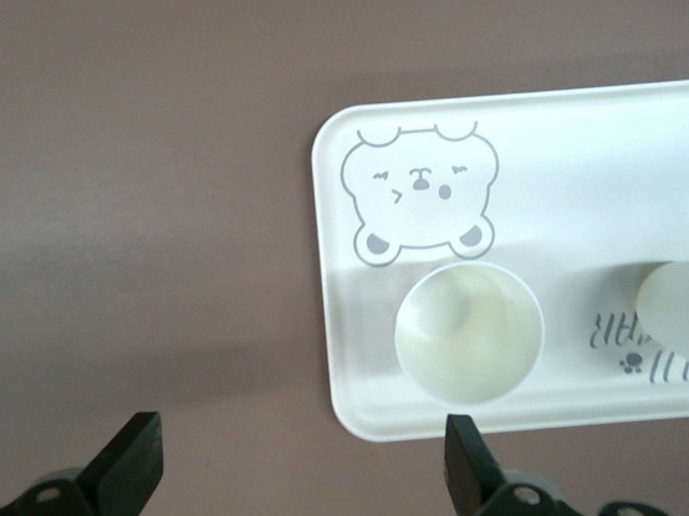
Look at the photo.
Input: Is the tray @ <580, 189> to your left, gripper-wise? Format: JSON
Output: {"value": false}
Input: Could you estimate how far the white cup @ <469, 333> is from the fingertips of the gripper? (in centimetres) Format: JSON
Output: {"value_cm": 19}
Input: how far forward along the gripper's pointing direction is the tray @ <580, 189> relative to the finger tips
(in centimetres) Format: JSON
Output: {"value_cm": 16}
